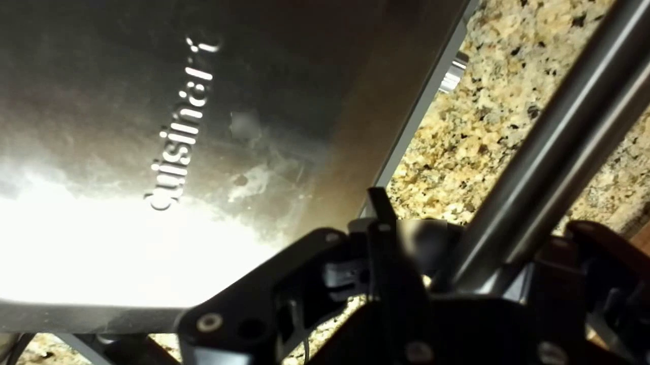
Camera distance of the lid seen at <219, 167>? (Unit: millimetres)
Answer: About 166 mm.
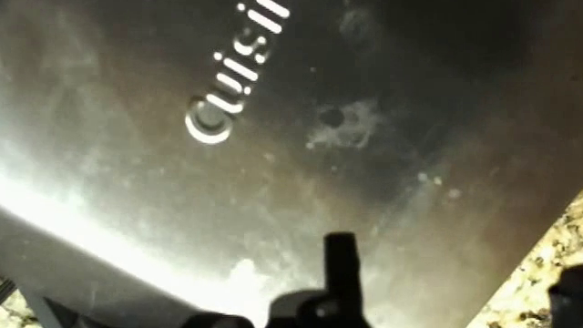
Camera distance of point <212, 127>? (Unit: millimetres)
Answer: About 213 mm.
